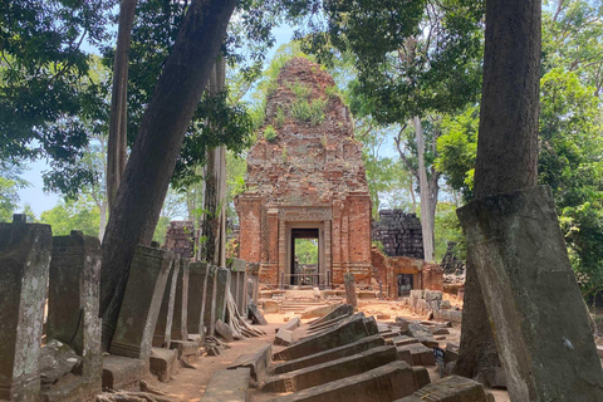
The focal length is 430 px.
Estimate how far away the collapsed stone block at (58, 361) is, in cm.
289.5
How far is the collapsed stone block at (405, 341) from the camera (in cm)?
560.5
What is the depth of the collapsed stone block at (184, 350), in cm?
524.6
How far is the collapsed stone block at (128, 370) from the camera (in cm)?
366.0
